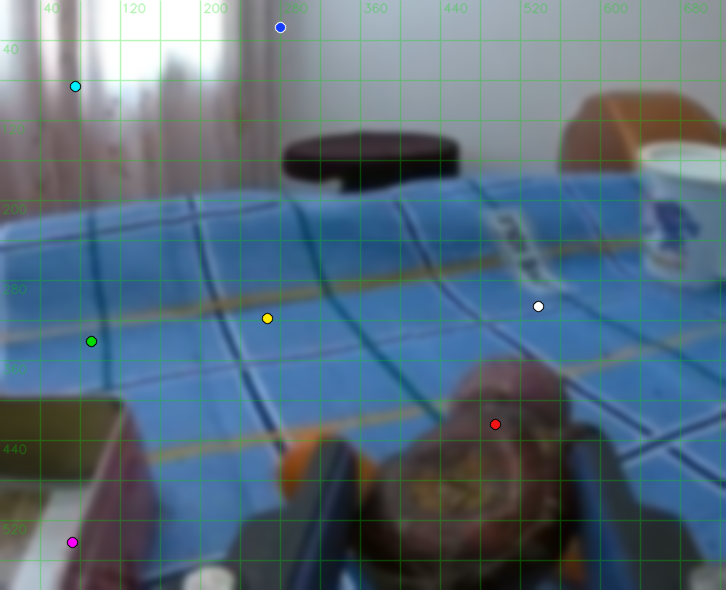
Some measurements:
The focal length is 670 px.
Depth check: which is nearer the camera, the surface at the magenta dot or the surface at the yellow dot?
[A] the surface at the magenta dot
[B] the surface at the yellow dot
A
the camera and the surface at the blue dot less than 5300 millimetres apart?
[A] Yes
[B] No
A
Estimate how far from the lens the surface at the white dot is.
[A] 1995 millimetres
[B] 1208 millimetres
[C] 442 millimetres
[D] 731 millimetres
C
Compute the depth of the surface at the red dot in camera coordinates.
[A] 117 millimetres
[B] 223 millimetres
A
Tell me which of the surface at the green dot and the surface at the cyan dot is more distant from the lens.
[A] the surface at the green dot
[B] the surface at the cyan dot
B
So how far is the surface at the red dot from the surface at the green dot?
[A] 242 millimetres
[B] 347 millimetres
B
